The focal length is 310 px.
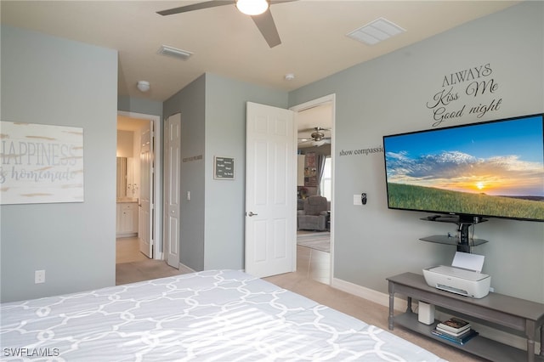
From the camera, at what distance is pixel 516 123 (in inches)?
86.1

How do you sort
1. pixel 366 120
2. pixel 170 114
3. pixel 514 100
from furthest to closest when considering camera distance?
pixel 170 114 → pixel 366 120 → pixel 514 100

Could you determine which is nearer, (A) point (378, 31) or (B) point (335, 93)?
(A) point (378, 31)

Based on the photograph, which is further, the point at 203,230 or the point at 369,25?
the point at 203,230

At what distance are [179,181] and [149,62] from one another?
1.77 meters

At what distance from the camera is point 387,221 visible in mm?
3326

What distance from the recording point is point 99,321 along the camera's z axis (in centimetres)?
144

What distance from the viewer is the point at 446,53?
286cm

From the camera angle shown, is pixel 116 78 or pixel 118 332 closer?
pixel 118 332

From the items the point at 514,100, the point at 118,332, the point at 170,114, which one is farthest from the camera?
the point at 170,114

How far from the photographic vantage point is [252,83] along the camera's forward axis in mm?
4363

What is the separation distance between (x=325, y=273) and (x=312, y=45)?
309 cm

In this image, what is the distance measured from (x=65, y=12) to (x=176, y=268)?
348cm

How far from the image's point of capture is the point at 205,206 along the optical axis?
3.95 m

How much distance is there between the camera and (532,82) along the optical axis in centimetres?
237

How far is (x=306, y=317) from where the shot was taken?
1.51 meters

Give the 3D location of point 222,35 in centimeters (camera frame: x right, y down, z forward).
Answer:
(-48, -139, 296)

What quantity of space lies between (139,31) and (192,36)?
475mm

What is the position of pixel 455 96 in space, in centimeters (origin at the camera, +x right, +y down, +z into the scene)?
(165, -76, 280)

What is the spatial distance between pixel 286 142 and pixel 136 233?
508cm

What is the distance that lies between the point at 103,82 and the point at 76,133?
1.99 ft

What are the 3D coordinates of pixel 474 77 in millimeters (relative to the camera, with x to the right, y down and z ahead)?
(1752, -893, 2680)

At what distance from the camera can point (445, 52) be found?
2.87m
